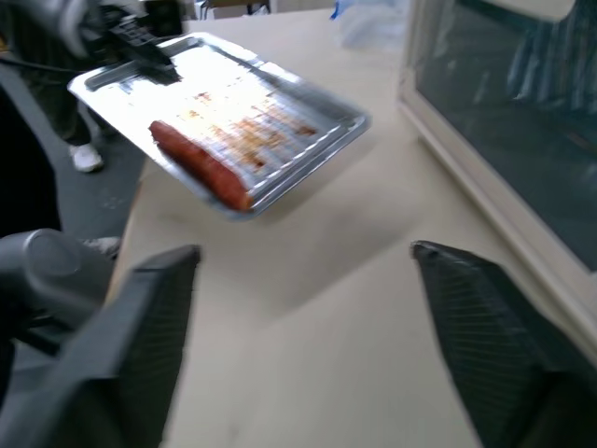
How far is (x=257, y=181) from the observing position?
0.811ft

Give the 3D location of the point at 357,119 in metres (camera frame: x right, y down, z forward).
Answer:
(0.050, -0.084, 0.292)

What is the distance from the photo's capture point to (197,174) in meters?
0.243

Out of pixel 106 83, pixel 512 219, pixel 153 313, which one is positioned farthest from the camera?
pixel 106 83

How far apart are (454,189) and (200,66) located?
257 mm

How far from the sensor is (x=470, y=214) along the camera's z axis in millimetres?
272

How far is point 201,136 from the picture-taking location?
28.8cm

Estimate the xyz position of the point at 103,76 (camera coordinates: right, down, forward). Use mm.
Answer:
(-169, -131, 321)

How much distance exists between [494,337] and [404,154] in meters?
0.284

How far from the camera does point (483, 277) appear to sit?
72 mm

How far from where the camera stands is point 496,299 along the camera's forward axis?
0.067 meters

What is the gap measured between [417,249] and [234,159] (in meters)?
0.192

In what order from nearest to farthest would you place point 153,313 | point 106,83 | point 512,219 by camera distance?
point 153,313
point 512,219
point 106,83

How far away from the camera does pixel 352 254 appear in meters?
0.251

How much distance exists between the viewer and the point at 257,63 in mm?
357

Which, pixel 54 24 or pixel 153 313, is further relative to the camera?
pixel 54 24

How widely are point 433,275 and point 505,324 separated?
0.028m

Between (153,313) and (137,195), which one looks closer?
(153,313)

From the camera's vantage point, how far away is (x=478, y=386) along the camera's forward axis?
7.0cm

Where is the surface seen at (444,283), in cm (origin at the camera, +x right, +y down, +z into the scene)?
(3.5, 1.4, 8.4)

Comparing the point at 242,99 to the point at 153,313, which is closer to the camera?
the point at 153,313

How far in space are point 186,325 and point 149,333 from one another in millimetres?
21

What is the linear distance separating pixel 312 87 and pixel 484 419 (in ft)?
0.975
